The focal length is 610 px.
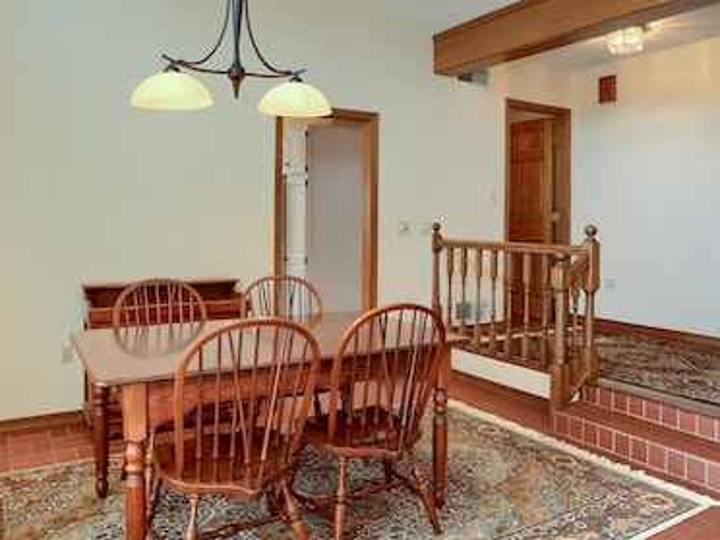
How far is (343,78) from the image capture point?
4.73 m

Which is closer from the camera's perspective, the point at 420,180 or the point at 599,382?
the point at 599,382

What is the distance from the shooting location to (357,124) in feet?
16.5

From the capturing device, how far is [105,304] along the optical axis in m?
3.74

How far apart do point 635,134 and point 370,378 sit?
4468 millimetres

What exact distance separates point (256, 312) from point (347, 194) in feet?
8.18

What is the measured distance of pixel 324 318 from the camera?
3127mm

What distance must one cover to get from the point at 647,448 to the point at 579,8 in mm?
2588

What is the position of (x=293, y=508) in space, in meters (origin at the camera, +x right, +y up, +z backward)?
(-0.23, -0.82, -2.18)

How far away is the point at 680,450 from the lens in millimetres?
3098

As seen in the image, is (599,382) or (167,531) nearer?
(167,531)

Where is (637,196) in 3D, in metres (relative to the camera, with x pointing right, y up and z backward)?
(2.61, 0.70, -5.70)

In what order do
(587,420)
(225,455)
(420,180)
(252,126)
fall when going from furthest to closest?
(420,180), (252,126), (587,420), (225,455)

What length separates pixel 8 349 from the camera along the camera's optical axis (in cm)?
366

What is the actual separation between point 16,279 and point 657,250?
202 inches

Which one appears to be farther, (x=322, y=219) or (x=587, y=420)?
(x=322, y=219)

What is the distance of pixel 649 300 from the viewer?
5.64 m

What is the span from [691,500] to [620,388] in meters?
0.88

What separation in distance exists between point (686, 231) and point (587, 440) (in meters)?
2.71

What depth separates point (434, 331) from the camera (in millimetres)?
2454

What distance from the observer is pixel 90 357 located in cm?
226

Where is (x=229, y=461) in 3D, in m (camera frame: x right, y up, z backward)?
(-0.45, -0.65, -2.13)

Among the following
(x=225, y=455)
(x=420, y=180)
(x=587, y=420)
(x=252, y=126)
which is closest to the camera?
(x=225, y=455)
